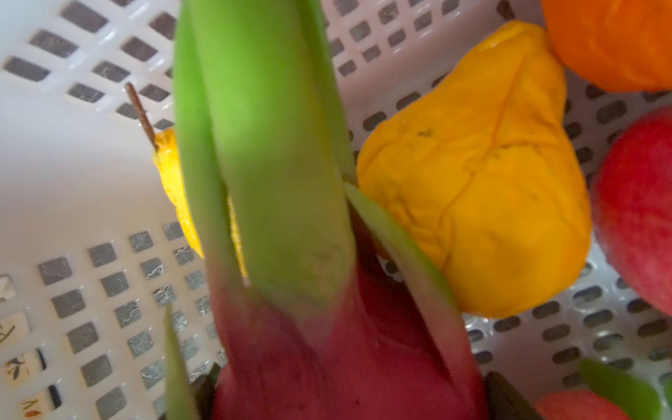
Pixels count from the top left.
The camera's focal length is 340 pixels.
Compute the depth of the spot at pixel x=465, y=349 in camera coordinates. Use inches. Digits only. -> 3.1
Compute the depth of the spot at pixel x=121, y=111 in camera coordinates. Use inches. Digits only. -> 4.2
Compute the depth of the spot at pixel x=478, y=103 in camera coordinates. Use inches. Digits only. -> 3.7
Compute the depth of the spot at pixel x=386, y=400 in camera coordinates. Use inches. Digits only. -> 2.7
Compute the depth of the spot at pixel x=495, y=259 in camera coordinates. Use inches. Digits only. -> 3.2
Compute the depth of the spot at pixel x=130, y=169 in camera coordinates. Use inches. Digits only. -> 4.9
